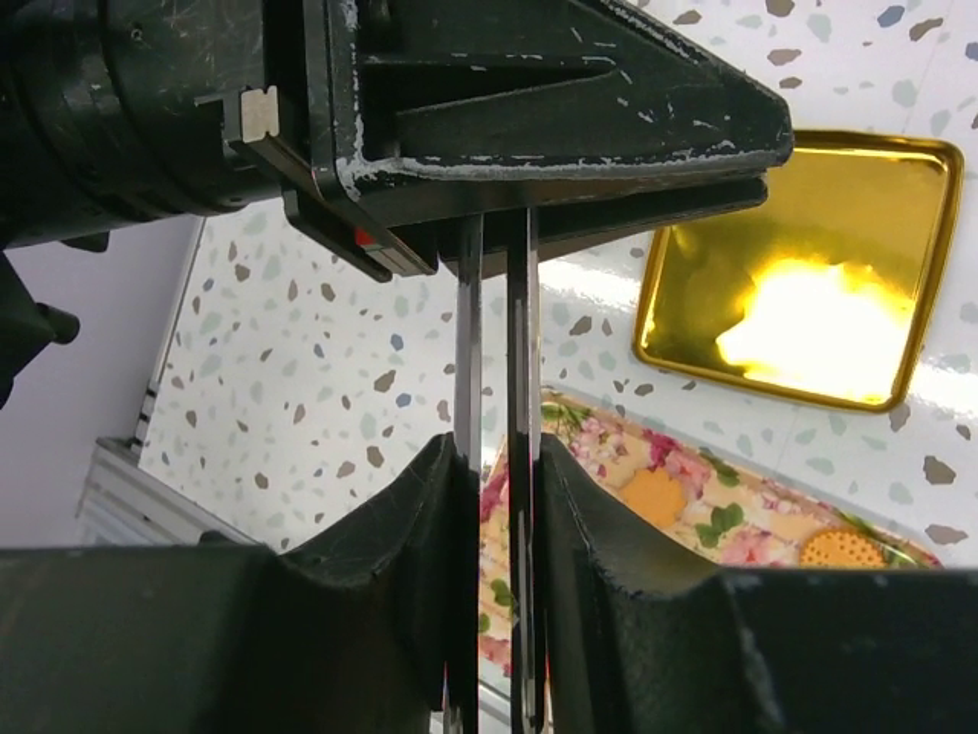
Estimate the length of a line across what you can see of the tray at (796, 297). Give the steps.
Physical size ≈ 17.9 cm
Edge pixels: (768, 392), (826, 131)
Apparent size = √((826 - 768)² + (392 - 131)²) = 267 px
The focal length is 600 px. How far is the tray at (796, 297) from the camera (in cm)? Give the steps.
Distance = focal length · physical size / apparent size = 600 · 17.9 / 267 = 40.2 cm
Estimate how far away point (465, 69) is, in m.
0.112
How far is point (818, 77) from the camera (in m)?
0.406
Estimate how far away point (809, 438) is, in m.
0.398
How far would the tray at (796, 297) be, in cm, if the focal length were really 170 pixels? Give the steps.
Distance = focal length · physical size / apparent size = 170 · 17.9 / 267 = 11.4 cm
